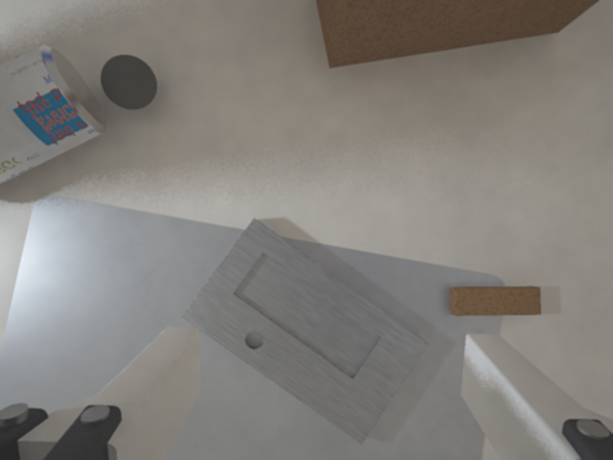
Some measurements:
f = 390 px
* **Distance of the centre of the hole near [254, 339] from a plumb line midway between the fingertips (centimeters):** 5.0 cm
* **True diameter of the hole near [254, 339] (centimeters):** 1.4 cm
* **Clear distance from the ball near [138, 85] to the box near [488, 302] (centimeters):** 28.6 cm
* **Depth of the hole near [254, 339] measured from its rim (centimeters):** 0.8 cm
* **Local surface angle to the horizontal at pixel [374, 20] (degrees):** 90°
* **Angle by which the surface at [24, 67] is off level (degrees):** 17°
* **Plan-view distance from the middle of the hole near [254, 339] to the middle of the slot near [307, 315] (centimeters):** 4.5 cm
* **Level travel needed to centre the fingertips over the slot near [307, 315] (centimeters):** 2.0 cm
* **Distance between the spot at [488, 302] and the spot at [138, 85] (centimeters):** 32.2 cm
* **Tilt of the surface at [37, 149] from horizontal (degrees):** 73°
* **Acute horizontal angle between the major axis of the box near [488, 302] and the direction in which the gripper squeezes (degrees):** 1°
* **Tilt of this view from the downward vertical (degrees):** 5°
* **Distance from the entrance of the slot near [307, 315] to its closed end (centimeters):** 0.4 cm
